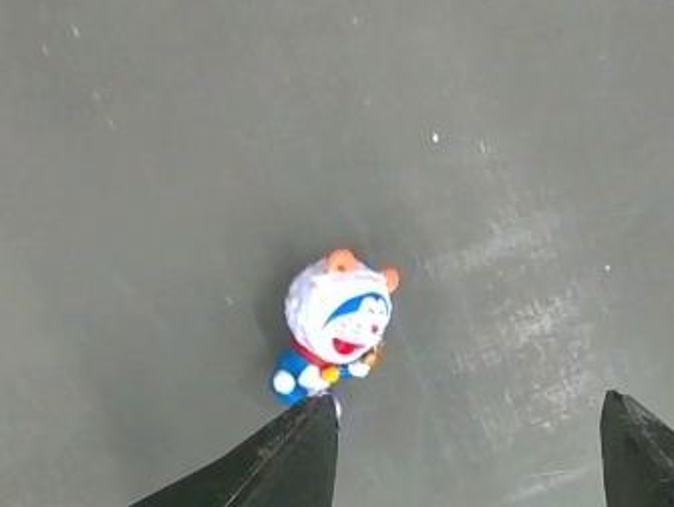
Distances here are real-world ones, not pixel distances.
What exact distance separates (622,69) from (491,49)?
0.157 ft

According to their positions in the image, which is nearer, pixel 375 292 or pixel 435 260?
pixel 375 292

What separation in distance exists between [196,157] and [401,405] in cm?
9.7

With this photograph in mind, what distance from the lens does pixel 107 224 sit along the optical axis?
0.24 meters

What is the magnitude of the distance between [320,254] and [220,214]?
3.2cm

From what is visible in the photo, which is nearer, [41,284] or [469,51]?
[41,284]

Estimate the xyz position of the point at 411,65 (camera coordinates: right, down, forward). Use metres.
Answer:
(0.024, -0.060, 0.256)

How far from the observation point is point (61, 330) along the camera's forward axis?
23.4 centimetres

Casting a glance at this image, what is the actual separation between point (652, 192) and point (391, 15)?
0.350 ft

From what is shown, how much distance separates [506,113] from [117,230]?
0.414 ft

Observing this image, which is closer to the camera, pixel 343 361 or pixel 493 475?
pixel 343 361

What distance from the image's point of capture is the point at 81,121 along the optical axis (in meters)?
0.24

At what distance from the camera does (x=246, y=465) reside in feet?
0.36

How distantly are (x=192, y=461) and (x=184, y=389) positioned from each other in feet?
0.07

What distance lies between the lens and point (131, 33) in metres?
0.24

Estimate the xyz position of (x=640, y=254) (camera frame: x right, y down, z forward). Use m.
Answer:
(0.105, 0.000, 0.261)

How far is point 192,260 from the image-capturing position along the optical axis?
241mm

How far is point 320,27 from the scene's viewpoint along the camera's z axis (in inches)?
9.94

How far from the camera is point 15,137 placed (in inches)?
9.35

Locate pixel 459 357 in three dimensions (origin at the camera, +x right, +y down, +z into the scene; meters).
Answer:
(0.040, 0.033, 0.250)

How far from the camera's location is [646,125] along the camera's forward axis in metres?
0.27
